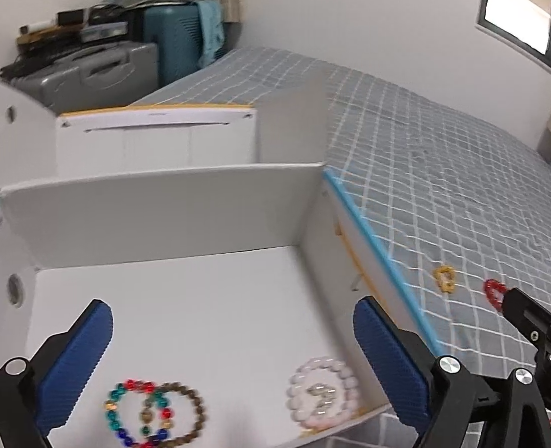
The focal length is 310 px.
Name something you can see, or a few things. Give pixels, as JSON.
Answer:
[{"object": "multicoloured bracelet", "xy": [135, 412]}]

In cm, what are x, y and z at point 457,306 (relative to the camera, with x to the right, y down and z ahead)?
(25.5, 11.2, 36.1)

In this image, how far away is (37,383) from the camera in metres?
0.052

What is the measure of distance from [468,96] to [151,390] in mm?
1363

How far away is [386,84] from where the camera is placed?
1.052 metres

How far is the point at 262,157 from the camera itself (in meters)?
0.499

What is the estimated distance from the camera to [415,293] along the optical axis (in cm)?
36.3

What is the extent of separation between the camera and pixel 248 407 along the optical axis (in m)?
0.231

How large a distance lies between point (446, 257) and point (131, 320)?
0.453 m

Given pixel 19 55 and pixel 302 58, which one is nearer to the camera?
pixel 19 55

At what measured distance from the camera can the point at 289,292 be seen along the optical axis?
12.98 inches

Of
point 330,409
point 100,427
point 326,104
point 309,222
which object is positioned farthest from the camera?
point 309,222

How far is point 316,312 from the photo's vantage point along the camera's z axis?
0.317 metres

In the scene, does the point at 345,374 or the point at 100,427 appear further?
the point at 345,374

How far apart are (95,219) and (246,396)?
0.714ft

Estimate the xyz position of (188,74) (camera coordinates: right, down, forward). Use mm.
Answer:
(-288, -521, 942)

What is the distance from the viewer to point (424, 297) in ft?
1.184

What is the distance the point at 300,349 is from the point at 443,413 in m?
0.243
